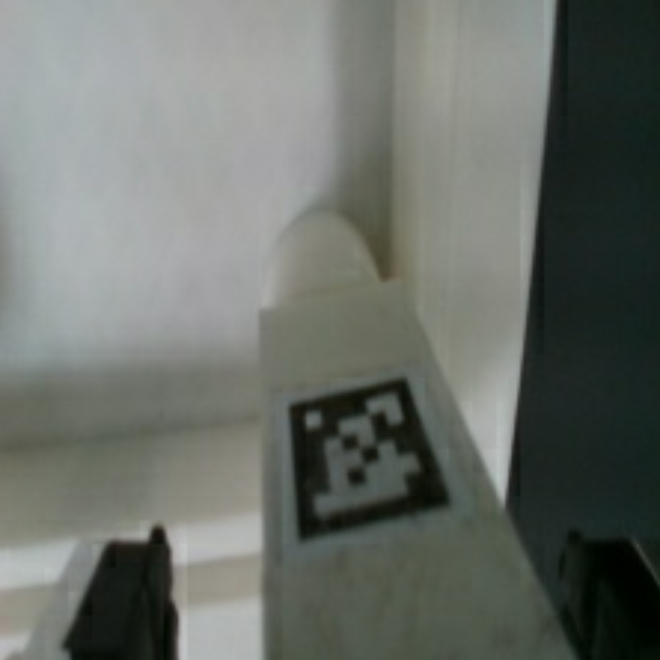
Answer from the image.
Query: Find the real distance, not the image one, between the surface at column 16, row 52 and the surface at column 402, row 257. Report lengths in mm. Tell me briefly.
Result: Roughly 95 millimetres.
Query: Guess how far the surface at column 16, row 52 is from the lens. Report lengths in mm. Tell me briefly.
Result: Roughly 109 millimetres.
Query: How far away does the surface at column 492, row 197 sit from the point where this was shot? Report lengths in mm. Tell me briefly.
Result: Roughly 103 millimetres from the viewpoint.
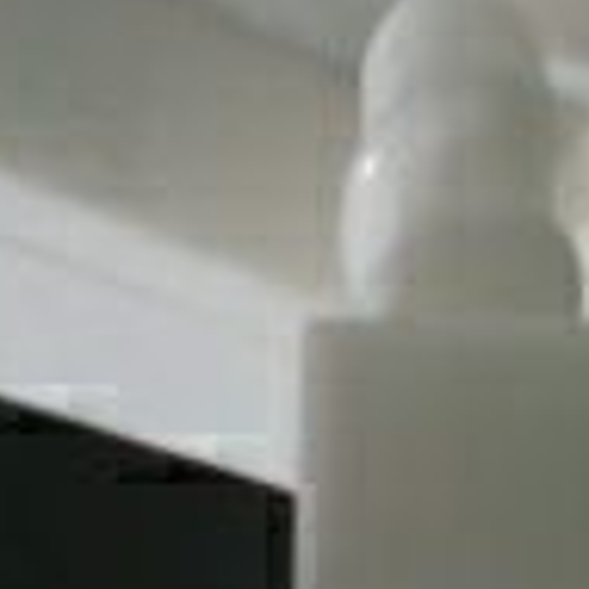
Query: Find the real distance, not the image one, between the surface at column 65, row 319 and the surface at column 96, row 9. Report lengths in mm. Tell me briefly.
Result: Roughly 24 millimetres.
Query: Guess how far the surface at column 65, row 319 is from the lens. Report lengths in mm. Tell me briefly.
Result: Roughly 135 millimetres.
Query: How far away does the surface at column 195, row 207 sit from the point where this was shot? Report lengths in mm. Tell me briefly.
Result: Roughly 132 millimetres from the viewpoint.
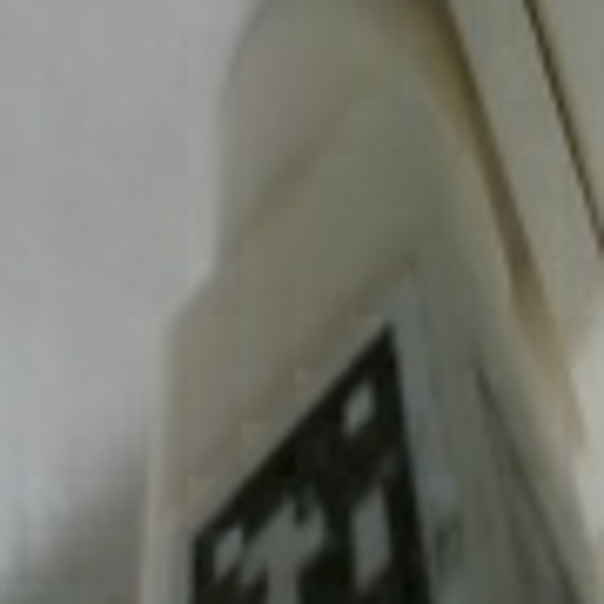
Query: Find the real distance, not the image one, between the surface at column 446, row 23 and the surface at column 291, row 439. Report lengths in mm. Tell me briefly.
Result: Roughly 51 millimetres.
Query: Guess how far the surface at column 36, row 117 is from the lens. Report lengths in mm. Tell me briefly.
Result: Roughly 133 millimetres.
Query: How far away does the surface at column 291, row 439 sit from the point where this was shot? Report lengths in mm. Tell me briefly.
Result: Roughly 89 millimetres from the viewpoint.
